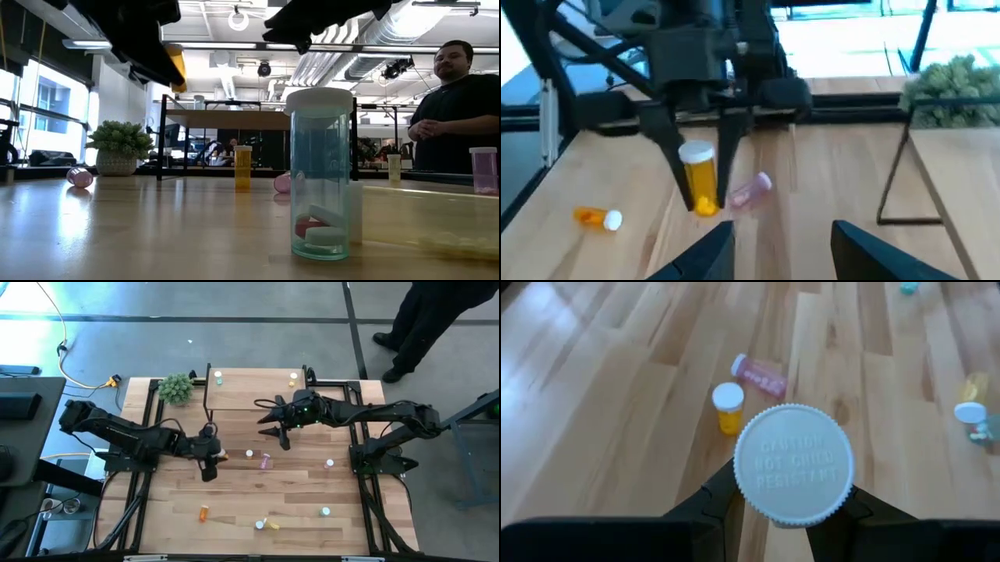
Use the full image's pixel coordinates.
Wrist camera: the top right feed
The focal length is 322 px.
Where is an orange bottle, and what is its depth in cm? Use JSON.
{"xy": [700, 176], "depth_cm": 24.5}
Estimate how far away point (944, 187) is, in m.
0.258
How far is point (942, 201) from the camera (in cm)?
24.9
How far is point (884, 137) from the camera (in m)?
0.541
